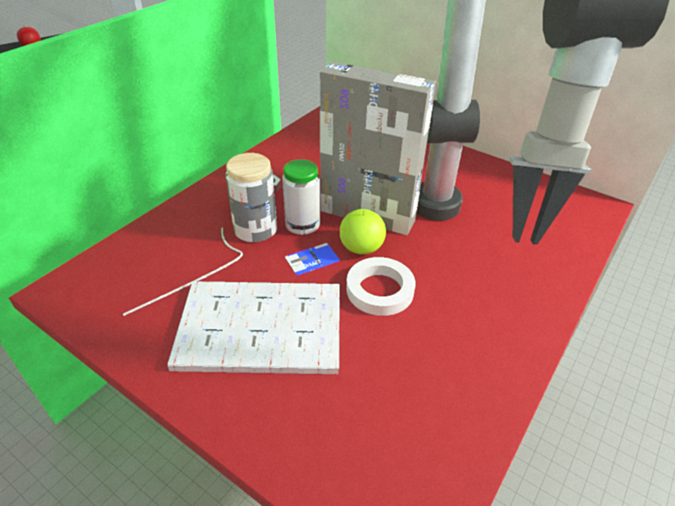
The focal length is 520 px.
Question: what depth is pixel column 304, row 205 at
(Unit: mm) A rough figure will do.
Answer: Around 951 mm.

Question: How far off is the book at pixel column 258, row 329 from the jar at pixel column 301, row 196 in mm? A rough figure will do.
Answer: Around 260 mm.

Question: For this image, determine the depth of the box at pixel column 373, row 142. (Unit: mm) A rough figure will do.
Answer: Around 908 mm.

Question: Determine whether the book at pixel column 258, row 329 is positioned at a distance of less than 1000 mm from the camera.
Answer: Yes.

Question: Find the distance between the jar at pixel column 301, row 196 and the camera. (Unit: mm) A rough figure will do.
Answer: Around 938 mm.

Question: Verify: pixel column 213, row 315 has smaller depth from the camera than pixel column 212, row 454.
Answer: No.

